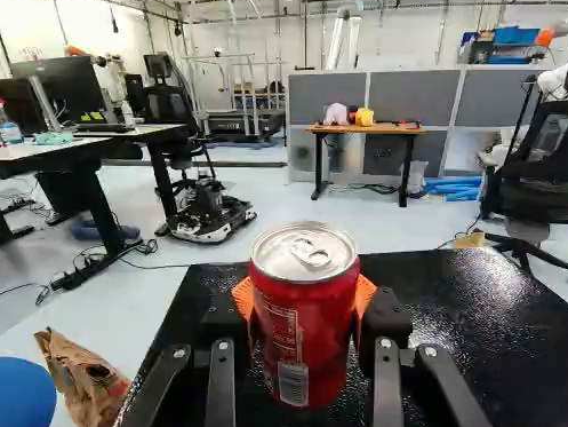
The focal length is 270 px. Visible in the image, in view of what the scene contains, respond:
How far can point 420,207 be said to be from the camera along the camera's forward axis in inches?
101.38

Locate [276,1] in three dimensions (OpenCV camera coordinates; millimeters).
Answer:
(-160, -4721, 6472)

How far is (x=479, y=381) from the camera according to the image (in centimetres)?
21.1

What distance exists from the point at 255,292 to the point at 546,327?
32.4 centimetres

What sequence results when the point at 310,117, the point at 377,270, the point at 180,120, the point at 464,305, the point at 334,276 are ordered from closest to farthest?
the point at 334,276, the point at 464,305, the point at 377,270, the point at 180,120, the point at 310,117

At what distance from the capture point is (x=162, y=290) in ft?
5.326

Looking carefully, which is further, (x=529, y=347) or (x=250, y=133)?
(x=250, y=133)

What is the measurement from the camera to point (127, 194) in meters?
3.273

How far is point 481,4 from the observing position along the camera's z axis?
599.2 cm

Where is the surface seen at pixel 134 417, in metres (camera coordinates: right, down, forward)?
(-0.053, 0.072, 0.094)

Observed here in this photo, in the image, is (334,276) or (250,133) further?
(250,133)

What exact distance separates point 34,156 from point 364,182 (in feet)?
9.025

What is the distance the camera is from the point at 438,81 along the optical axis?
2529 mm

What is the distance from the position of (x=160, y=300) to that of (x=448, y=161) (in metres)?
2.966

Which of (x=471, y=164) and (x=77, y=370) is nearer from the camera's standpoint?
(x=77, y=370)

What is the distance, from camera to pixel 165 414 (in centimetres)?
10.0

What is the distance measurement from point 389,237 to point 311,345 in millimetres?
2092

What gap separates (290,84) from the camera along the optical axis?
2816mm

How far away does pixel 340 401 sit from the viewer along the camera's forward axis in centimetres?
20.4

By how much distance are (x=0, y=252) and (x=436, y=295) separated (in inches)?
118.05

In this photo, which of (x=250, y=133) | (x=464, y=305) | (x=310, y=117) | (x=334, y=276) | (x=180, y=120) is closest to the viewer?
(x=334, y=276)

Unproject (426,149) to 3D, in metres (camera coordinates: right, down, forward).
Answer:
(1.514, -0.672, 2.845)

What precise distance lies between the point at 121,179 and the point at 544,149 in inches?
170.00
